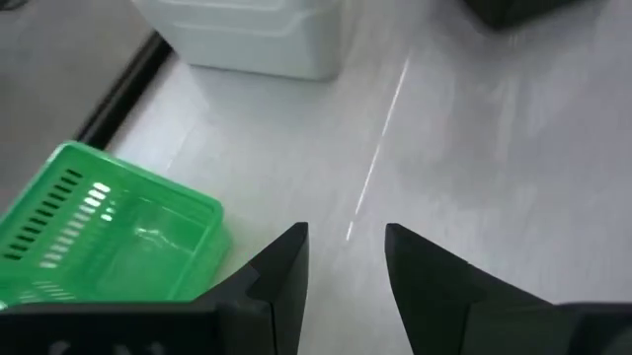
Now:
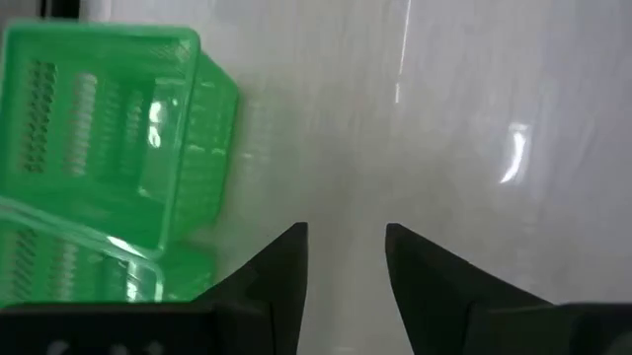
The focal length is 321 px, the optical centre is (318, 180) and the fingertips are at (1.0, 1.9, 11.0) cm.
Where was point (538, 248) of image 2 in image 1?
out of view
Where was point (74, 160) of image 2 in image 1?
[53, 252]
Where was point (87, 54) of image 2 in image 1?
[112, 172]
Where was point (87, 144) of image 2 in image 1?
[72, 241]
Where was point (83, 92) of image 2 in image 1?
[92, 197]
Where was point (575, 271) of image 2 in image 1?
out of view
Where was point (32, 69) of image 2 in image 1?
[63, 176]
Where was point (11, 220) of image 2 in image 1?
out of view
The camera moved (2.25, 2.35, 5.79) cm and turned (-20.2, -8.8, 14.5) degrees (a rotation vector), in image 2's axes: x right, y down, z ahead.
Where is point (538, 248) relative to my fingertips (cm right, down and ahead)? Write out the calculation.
Match in image 1: out of view, so can't triangulate
Depth ≈ 15.8 cm
Right of the camera ≈ 11.0 cm
Down from the camera ≈ 3.4 cm
From the fingertips = (right, down, depth) − fingertips = (11.0, 3.4, 15.8) − (1.0, 1.9, 11.0) = (10.0, 1.5, 4.8) cm
Would closing now pinch that exact spot? no
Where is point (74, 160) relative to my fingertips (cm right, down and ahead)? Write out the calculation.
Match in image 1: (53, 252)
Lens distortion: small
With the camera's turn undone = (53, 252) rotated by (20.2, 8.8, -14.5) degrees = (145, 187)
Disparity in x = 145 − 74 = 71 px
Pixels from centre = 145 − 318 = -173 px
Depth = (focal length × move right − pixels from centre × move ahead) / disparity = (321 × 2.25 − (-173) × 5.79) / 71 = (722.25 − (-1001.67)) / 71 = 1723.92 / 71 = 24.3 cm
Right of the camera ≈ -18.8 cm
Down from the camera ≈ -1.6 cm
From the fingertips = (right, down, depth) − fingertips = (-18.8, -1.6, 24.3) − (1.0, 1.9, 11.0) = (-19.8, -3.5, 13.3) cm
Would closing now pinch that exact spot? no
